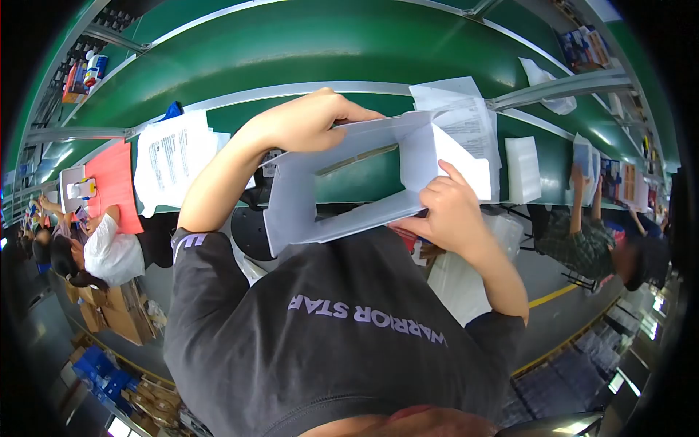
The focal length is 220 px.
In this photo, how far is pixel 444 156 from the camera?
0.293 meters

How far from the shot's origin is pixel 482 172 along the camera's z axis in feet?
0.873

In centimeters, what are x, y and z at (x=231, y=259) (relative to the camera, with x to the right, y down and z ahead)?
(-17.4, 5.3, 30.4)

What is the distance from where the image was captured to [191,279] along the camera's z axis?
0.713 feet

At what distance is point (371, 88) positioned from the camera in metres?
0.592

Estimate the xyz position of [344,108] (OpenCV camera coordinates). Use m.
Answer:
(-0.002, -0.123, 0.216)

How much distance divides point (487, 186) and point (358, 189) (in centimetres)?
41.8

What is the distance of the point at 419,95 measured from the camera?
607mm

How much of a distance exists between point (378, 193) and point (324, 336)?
0.472 metres

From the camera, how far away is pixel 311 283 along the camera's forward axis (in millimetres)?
285

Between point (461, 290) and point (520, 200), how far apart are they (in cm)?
77.7

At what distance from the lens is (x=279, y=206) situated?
0.314 meters

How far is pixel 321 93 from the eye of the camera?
7.97 inches

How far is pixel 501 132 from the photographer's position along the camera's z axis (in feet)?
2.102

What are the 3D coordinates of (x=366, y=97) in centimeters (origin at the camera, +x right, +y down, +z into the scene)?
(6.1, -38.4, 59.9)

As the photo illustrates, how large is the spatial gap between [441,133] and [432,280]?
1477 mm
